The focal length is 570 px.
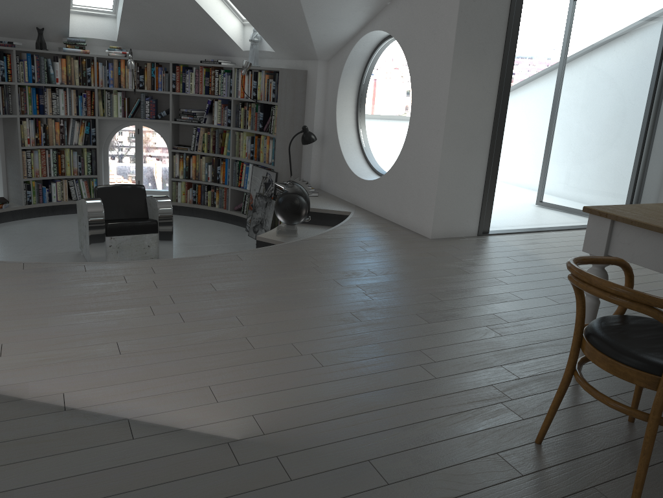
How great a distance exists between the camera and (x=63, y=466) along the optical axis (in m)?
1.83

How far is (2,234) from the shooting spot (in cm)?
651

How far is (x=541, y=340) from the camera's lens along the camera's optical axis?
307 cm

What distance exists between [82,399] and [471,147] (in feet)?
12.3

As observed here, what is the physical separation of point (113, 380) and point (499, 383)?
1661 millimetres

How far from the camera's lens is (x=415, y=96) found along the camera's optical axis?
508 cm

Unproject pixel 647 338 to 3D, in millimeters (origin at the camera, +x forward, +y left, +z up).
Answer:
(1936, -1065, -358)

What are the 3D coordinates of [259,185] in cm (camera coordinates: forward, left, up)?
(714, 90, 58)

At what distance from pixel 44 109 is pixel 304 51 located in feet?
11.1

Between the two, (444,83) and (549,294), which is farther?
(444,83)

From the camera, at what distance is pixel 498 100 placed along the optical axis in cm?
491

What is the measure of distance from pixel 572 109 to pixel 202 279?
25.5 m

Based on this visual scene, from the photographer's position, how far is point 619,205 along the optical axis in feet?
8.60

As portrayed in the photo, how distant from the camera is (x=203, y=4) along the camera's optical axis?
677 cm

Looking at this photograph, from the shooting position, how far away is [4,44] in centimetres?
664

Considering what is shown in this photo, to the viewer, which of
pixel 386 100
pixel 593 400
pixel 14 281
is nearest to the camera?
pixel 593 400

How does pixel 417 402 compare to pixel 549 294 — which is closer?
pixel 417 402

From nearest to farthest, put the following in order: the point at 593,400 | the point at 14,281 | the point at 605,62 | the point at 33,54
the point at 593,400 → the point at 14,281 → the point at 33,54 → the point at 605,62

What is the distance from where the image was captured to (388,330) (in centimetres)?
304

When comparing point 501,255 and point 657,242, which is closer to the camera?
point 657,242

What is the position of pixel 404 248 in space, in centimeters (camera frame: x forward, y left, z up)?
(462, -59, -14)

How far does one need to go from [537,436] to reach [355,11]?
4.39 meters

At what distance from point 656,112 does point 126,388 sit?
228 inches
